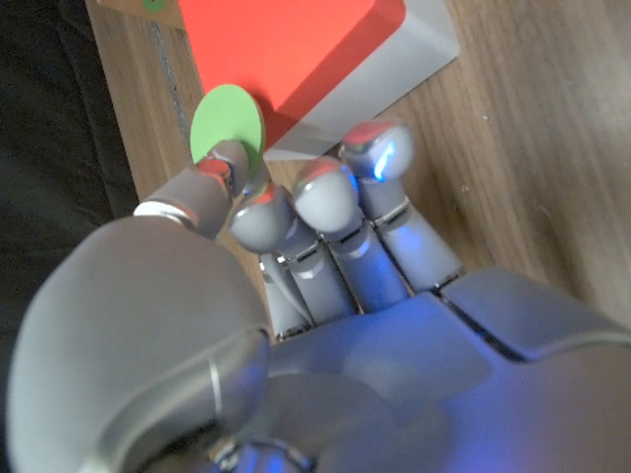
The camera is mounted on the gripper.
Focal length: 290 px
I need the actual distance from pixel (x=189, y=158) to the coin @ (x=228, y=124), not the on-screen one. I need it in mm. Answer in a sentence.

The vector from pixel (x=189, y=158) to the coin @ (x=228, y=124) has a length of 299 mm.

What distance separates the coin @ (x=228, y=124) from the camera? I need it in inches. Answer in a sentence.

The estimated depth of the coin @ (x=228, y=124) from the camera is 4.9 in.

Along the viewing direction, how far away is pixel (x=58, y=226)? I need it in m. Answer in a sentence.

The estimated depth of pixel (x=58, y=226) from the camera is 0.480 m.

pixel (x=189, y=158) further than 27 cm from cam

Yep.

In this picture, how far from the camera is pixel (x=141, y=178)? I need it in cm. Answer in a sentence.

Measured from the camera, pixel (x=141, y=178) is 53.5 cm away.

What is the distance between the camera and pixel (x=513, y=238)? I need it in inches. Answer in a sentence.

From the lens, pixel (x=513, y=238) is about 6.2 in away.

